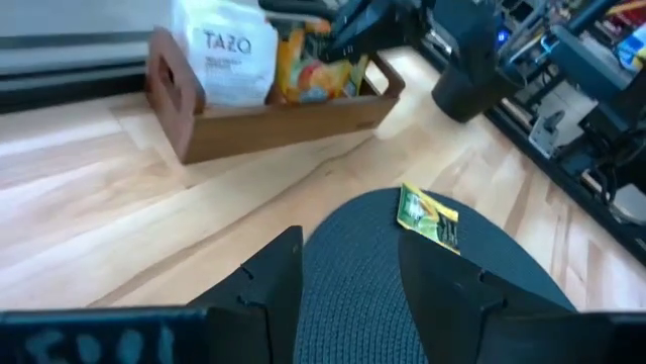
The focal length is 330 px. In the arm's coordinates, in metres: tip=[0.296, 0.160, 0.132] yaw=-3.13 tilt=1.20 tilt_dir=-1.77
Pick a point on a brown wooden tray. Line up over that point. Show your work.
Brown wooden tray: at (216, 131)
Going straight down, the gripper lands at: (244, 355)
Error right in the image ≈ -0.058 m
Error up in the image ≈ 0.128 m
Image right, in the arm's axes = (cos(yaw), sin(yaw)) = (cos(-3.13), sin(-3.13)) = (-1.000, -0.012)
Image up, in the arm's axes = (-sin(yaw), cos(yaw)) = (0.012, -1.000)
Move = error right × image right + error up × image up = -0.058 × (-1.000, -0.012) + 0.128 × (0.012, -1.000) = (0.060, -0.127) m
Goal = tip + move = (0.296, 0.160) + (0.060, -0.127) = (0.356, 0.033) m
Distance to move = √(0.060² + (-0.127)²) = 0.140 m
Already lined up (within 0.02 m)? 0.140 ≥ 0.02, so no
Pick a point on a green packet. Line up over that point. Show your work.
Green packet: at (425, 216)
Going straight down, the gripper lands at: (244, 355)
Error right in the image ≈ 0.156 m
Error up in the image ≈ 0.148 m
Image right, in the arm's axes = (cos(yaw), sin(yaw)) = (cos(-3.13), sin(-3.13)) = (-1.000, -0.012)
Image up, in the arm's axes = (-sin(yaw), cos(yaw)) = (0.012, -1.000)
Move = error right × image right + error up × image up = 0.156 × (-1.000, -0.012) + 0.148 × (0.012, -1.000) = (-0.154, -0.150) m
Goal = tip + move = (0.296, 0.160) + (-0.154, -0.150) = (0.142, 0.010) m
Distance to move = √((-0.154)² + (-0.150)²) = 0.215 m
Already lined up (within 0.02 m)? 0.215 ≥ 0.02, so no
